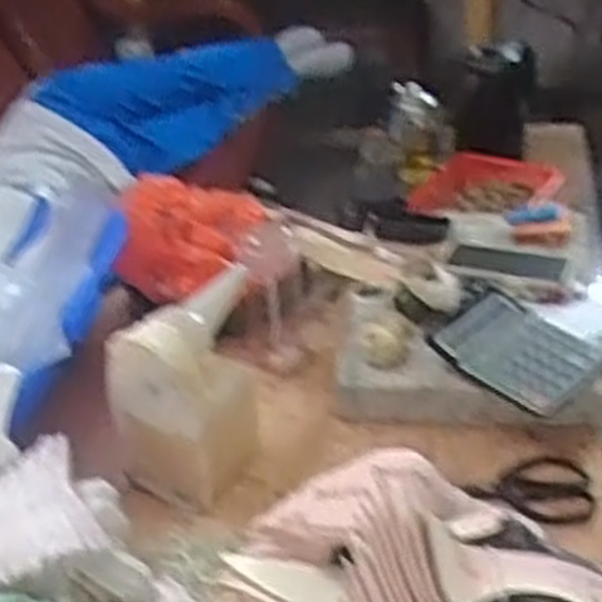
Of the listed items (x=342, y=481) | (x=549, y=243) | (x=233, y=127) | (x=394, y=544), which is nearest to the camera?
(x=394, y=544)

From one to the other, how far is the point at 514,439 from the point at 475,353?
0.103 m

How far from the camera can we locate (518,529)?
0.763 meters

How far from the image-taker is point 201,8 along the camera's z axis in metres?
2.800

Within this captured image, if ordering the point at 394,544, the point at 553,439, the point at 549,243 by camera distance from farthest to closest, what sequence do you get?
the point at 549,243 → the point at 553,439 → the point at 394,544

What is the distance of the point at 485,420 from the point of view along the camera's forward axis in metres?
1.095

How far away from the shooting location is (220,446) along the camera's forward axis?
40.40 inches

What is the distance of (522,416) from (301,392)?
276 millimetres

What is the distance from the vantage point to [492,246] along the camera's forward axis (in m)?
1.289

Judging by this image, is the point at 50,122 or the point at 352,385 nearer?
the point at 352,385

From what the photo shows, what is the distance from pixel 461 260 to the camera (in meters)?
1.243

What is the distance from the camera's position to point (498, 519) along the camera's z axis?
2.517ft

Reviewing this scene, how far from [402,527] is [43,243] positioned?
0.515m

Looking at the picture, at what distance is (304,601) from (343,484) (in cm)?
10.0

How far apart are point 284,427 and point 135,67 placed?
146.6 centimetres

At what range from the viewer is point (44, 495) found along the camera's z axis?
859 mm

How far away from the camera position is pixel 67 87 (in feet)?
7.459

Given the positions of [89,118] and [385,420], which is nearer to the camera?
[385,420]

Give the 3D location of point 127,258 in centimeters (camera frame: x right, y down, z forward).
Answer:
(-21.7, -5.3, 123.9)

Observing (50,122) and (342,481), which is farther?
(50,122)

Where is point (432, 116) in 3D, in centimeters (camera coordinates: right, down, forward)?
(27.4, -38.3, 207.5)

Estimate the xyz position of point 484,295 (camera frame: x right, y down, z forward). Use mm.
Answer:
(216, -6, 1172)

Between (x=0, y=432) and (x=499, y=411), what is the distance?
1.720 ft
